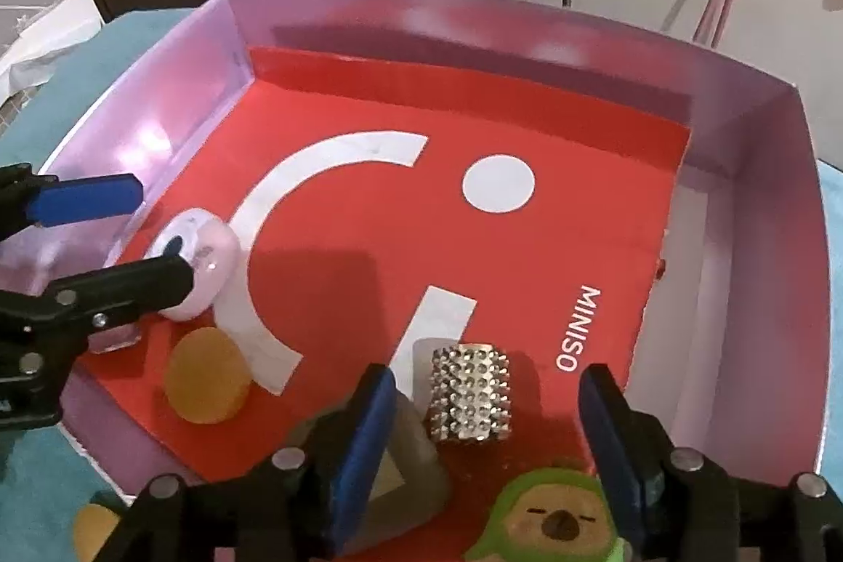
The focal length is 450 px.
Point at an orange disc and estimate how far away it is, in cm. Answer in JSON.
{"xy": [207, 374], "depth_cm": 13.8}
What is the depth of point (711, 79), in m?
0.16
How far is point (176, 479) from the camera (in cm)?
6.3
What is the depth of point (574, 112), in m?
0.19
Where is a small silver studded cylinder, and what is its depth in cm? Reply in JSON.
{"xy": [469, 408], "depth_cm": 12.7}
